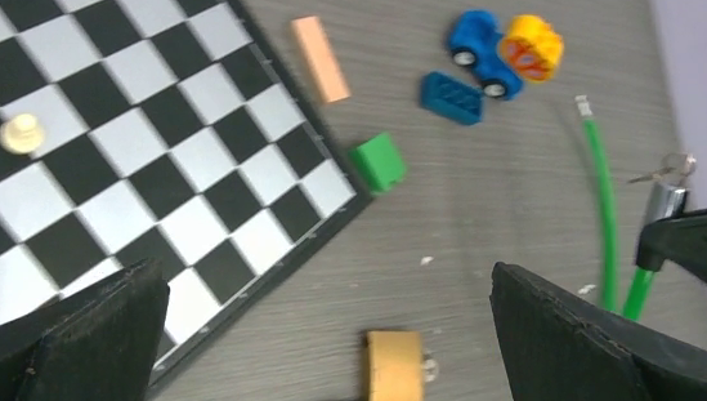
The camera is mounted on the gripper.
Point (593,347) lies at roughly 9.0 centimeters from the camera.
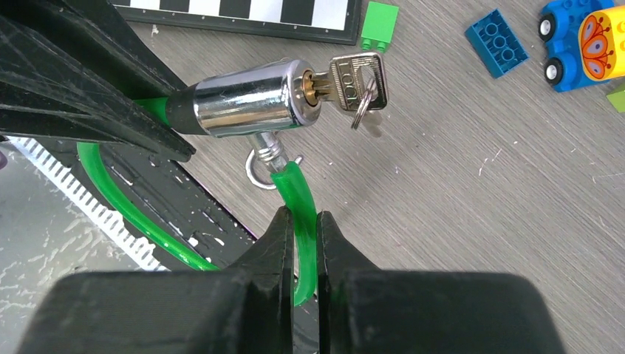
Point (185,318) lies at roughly 3.2 centimeters from the camera.
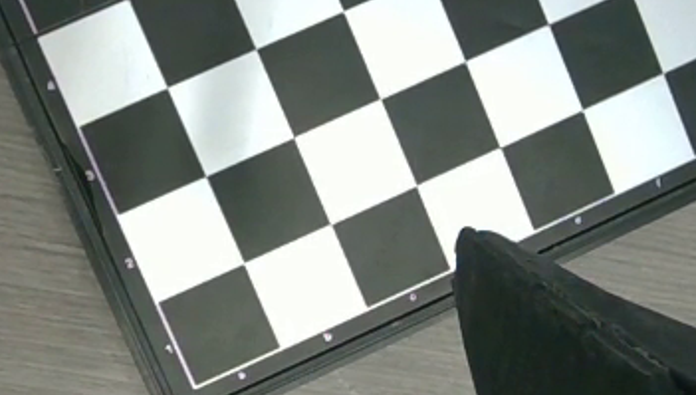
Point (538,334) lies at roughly 11.6 centimeters from the camera.
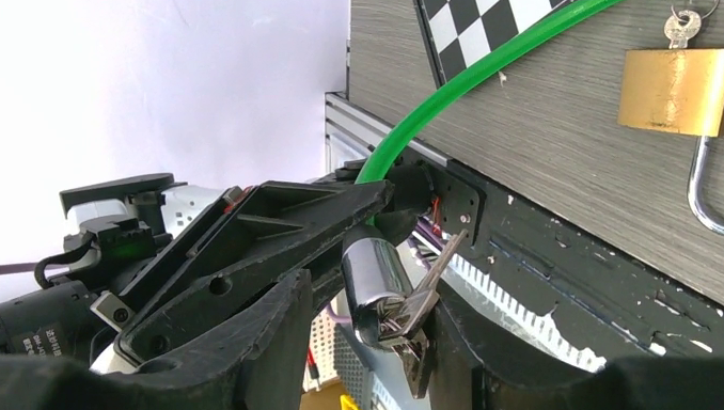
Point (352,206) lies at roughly 19.2 centimeters from the camera.
